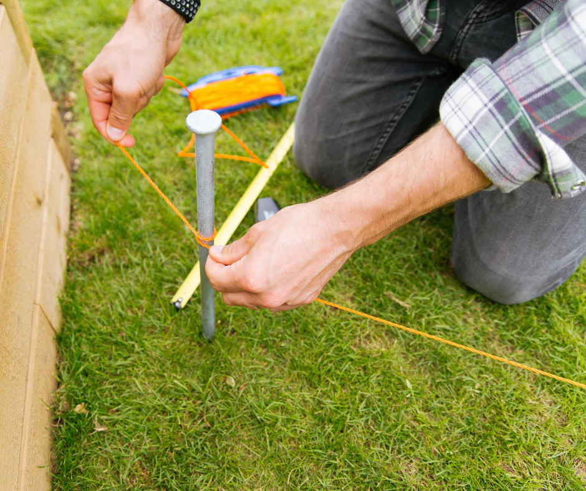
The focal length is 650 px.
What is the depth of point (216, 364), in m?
1.015
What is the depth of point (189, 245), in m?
1.146
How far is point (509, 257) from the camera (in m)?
1.043
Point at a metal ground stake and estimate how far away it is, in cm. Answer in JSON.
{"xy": [204, 200], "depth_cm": 78.2}
